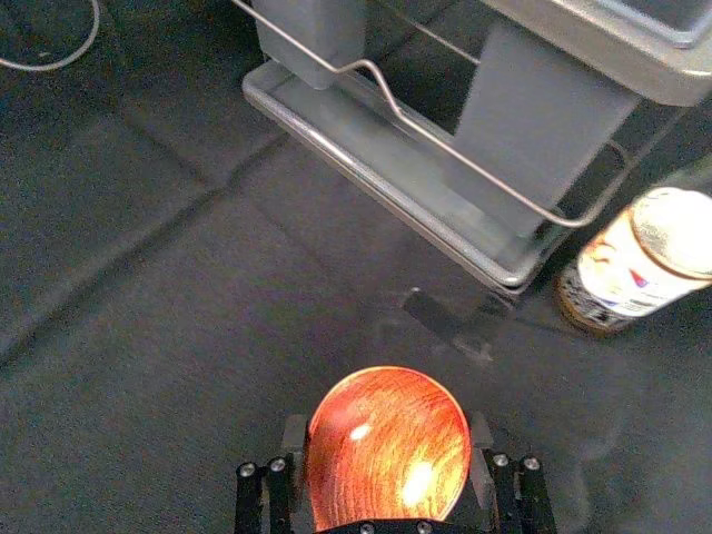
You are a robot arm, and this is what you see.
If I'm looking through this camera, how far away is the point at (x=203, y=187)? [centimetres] 28.9 cm
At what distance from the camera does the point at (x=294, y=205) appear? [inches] 11.3 in
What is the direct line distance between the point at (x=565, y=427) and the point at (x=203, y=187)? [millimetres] 263 mm
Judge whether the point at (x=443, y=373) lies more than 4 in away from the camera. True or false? true
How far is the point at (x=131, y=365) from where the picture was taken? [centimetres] 24.4 cm
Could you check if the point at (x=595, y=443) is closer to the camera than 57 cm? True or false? true
